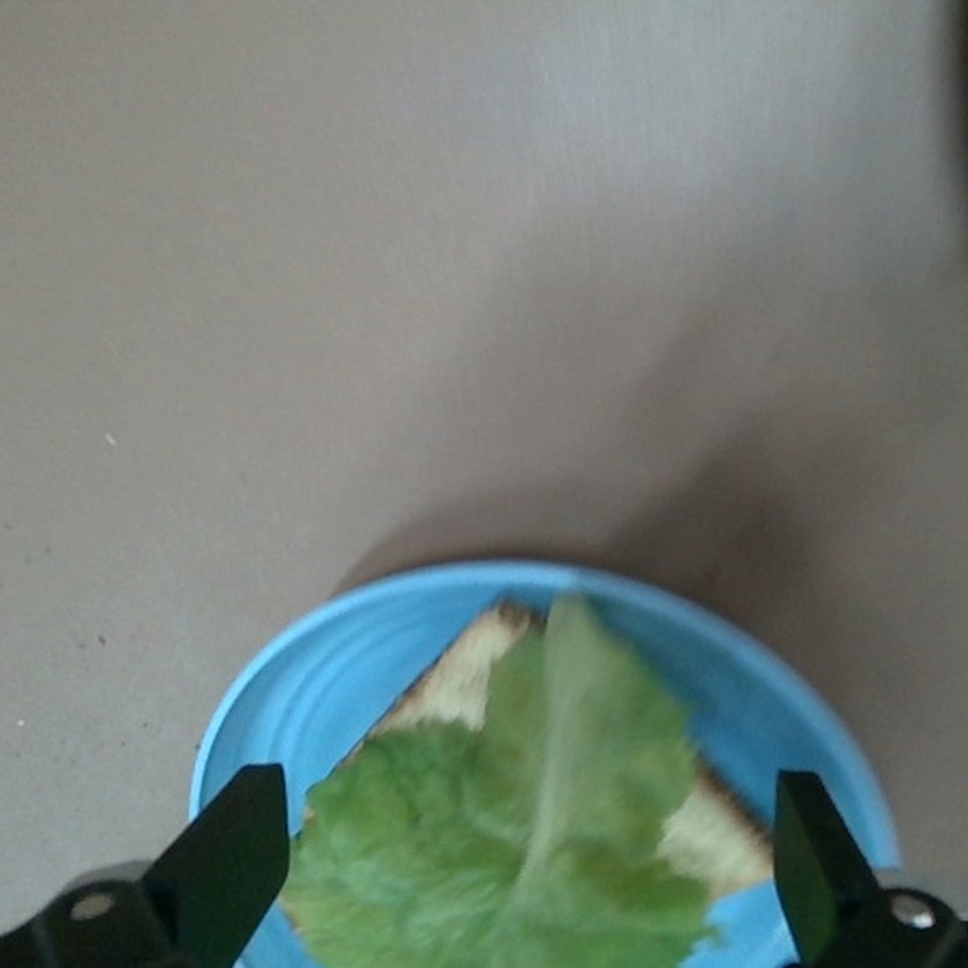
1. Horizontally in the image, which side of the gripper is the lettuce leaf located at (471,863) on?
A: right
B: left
B: left
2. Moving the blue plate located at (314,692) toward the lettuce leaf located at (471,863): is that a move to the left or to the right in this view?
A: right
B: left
A: right
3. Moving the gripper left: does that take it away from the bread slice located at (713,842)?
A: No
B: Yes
B: Yes
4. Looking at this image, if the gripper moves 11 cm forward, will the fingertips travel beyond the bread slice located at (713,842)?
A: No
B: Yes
B: Yes
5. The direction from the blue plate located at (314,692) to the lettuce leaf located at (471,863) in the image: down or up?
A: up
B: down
B: down
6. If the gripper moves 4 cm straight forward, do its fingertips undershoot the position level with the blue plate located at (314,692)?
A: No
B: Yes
B: Yes
